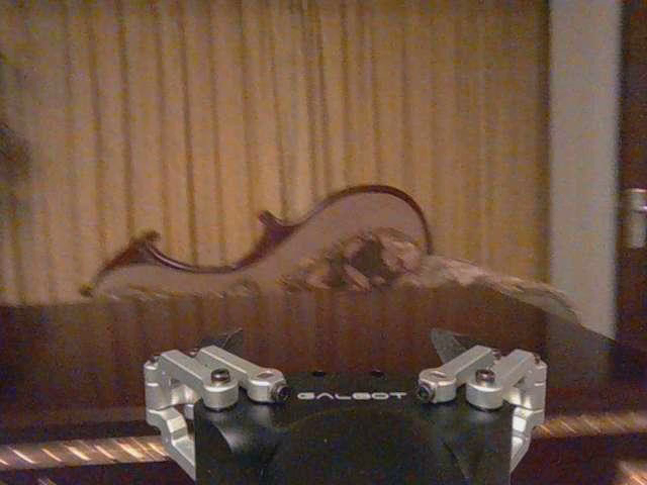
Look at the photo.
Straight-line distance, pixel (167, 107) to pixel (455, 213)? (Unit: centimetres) Looks like 188 cm.
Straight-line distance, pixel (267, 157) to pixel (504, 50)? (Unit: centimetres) Looks like 163 cm.
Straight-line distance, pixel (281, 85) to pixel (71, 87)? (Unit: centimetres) Looks like 123 cm.
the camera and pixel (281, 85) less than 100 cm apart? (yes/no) no
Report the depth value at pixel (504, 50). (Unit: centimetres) I'd say 245 cm.
